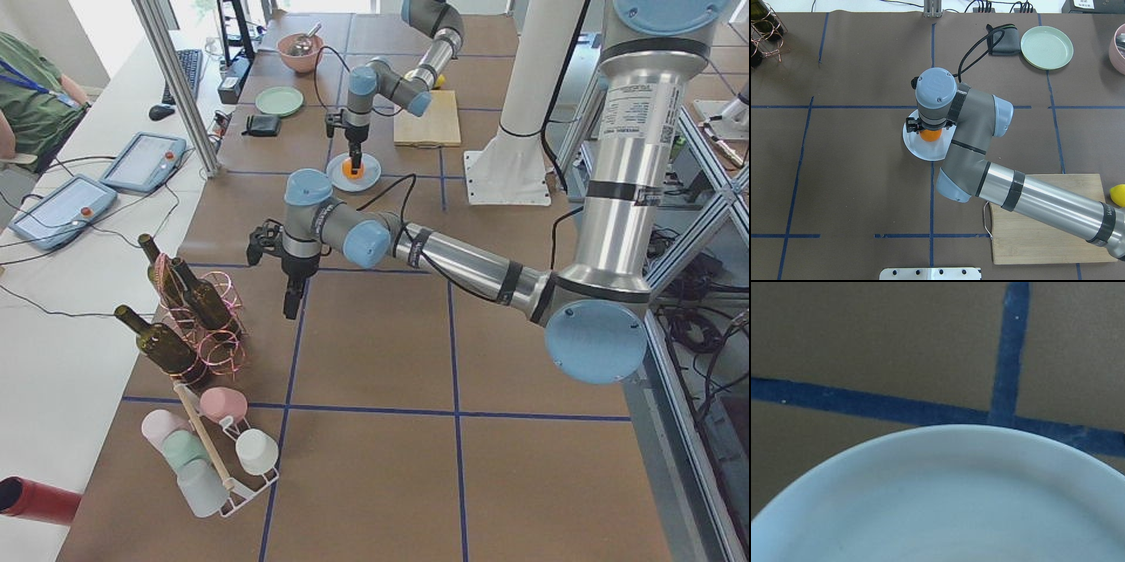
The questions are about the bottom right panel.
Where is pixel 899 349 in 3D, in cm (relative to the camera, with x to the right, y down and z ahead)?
(-1.5, -2.8, 19.8)

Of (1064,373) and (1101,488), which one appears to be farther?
(1064,373)

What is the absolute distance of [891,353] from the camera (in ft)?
0.649

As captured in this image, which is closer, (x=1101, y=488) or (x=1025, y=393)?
(x=1101, y=488)

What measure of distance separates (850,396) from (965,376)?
4.6 centimetres

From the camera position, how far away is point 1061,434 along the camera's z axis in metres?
0.194

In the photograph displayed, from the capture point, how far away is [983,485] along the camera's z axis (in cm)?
18.4

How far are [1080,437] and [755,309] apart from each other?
0.138 meters

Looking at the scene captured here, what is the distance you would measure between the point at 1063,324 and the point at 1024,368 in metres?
0.023

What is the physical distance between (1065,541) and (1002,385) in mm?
63

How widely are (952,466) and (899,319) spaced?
0.208ft

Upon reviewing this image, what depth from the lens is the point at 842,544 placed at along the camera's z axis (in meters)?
0.182

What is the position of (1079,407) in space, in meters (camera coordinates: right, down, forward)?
(0.054, -0.006, 0.196)

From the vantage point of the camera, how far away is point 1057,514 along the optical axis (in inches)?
7.24

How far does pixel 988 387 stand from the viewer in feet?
0.644

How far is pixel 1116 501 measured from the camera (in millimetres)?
176

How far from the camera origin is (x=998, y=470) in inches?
7.15

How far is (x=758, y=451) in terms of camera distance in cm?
19.1

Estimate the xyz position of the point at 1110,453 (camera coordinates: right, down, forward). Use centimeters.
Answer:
(6.5, 1.2, 19.3)

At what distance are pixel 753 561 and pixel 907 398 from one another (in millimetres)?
82
